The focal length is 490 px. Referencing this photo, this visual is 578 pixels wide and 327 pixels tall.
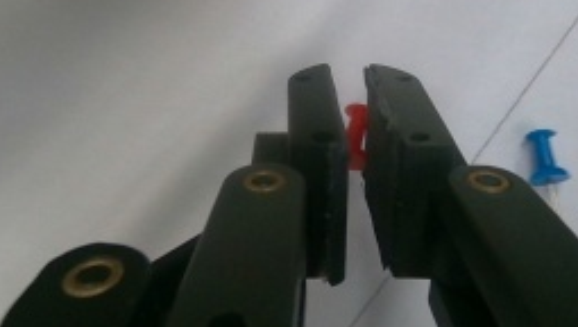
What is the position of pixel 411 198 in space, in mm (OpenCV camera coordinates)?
(22, 6, 86)

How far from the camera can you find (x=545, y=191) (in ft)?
0.402

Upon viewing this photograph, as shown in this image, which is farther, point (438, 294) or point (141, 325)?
point (438, 294)

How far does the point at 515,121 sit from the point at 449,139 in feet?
0.178

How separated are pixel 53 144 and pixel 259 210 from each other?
0.076m

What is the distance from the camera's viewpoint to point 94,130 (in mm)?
127

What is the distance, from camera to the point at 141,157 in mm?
125

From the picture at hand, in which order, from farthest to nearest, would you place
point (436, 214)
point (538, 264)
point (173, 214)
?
point (173, 214) > point (436, 214) > point (538, 264)

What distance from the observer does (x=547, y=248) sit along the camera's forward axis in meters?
0.063

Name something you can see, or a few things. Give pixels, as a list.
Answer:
- red pin (357,132)

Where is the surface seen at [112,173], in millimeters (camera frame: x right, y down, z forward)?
(-43, 2, 124)

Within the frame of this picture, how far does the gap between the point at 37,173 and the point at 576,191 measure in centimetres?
13.6

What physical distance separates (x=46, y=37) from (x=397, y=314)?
11.5cm

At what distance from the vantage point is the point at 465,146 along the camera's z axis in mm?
125

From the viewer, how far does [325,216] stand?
0.289 ft

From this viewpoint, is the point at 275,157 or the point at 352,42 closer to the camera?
the point at 275,157

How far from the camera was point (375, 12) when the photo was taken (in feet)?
0.443

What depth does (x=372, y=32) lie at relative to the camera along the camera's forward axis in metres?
0.133
